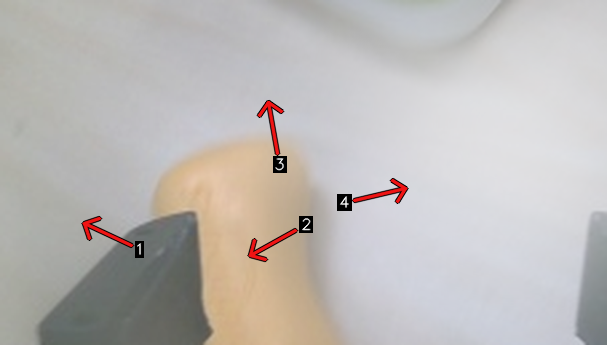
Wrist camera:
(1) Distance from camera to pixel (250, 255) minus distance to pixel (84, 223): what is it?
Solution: Approximately -61 mm.
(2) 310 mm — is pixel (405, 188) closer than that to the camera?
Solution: Yes.
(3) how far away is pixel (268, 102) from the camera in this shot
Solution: Approximately 217 mm.
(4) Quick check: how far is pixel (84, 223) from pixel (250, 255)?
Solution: Approximately 90 mm.
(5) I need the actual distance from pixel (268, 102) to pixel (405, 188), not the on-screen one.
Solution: Approximately 63 mm.
